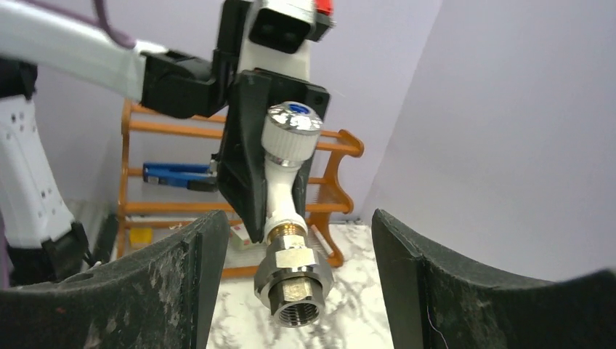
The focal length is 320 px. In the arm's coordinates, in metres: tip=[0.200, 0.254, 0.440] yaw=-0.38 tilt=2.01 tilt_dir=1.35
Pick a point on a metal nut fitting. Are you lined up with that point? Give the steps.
Metal nut fitting: at (294, 280)
Going straight down, the gripper lands at: (281, 265)
Offset right in the image ≈ 0.008 m
Offset up in the image ≈ -0.006 m
Image right, in the arm's axes = (cos(yaw), sin(yaw)) = (cos(-0.38), sin(-0.38)) = (0.929, -0.371)
Image up, in the arm's axes = (-sin(yaw), cos(yaw)) = (0.371, 0.929)
Move = offset right * image right + offset up * image up = 0.008 * (0.929, -0.371) + (-0.006) * (0.371, 0.929) = (0.005, -0.009) m
Target = tip + move = (0.200, 0.254) + (0.005, -0.009) = (0.205, 0.245) m
Length of the move = sqrt(0.005^2 + (-0.009)^2) = 0.010 m
Lined up (within 0.02 m)? 0.010 < 0.02, so yes
